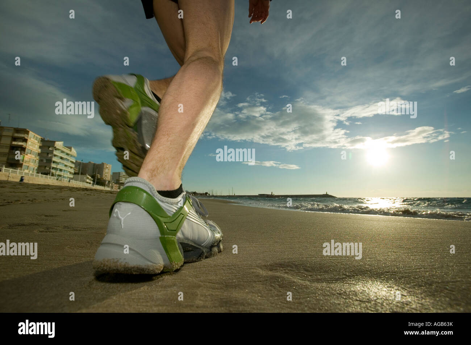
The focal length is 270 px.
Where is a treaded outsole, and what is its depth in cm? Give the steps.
Location: (119, 124)
Edge pixels: (100, 76), (137, 173)
Size in the image = sqrt((137 - 100)**2 + (173 - 76)**2) = 104 px
Actual size ~ 23.3 cm
Depth = focal length * actual size / size in the image = 270 * 23.3 / 104 = 60.5 cm
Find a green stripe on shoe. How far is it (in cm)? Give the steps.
Location: (159, 218)
Edge pixels: (128, 186), (183, 262)
Size in the image = sqrt((183 - 128)**2 + (262 - 186)**2) = 94 px
Actual size ~ 15.2 cm
Depth = focal length * actual size / size in the image = 270 * 15.2 / 94 = 43.7 cm
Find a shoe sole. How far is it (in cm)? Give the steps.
Location: (145, 255)
Edge pixels: (94, 257), (223, 249)
Size in the image = sqrt((223 - 94)**2 + (257 - 249)**2) = 129 px
Actual size ~ 18.9 cm
Depth = focal length * actual size / size in the image = 270 * 18.9 / 129 = 39.6 cm
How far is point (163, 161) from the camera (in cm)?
45.5
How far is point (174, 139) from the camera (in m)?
0.459
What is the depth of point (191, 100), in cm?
48.6
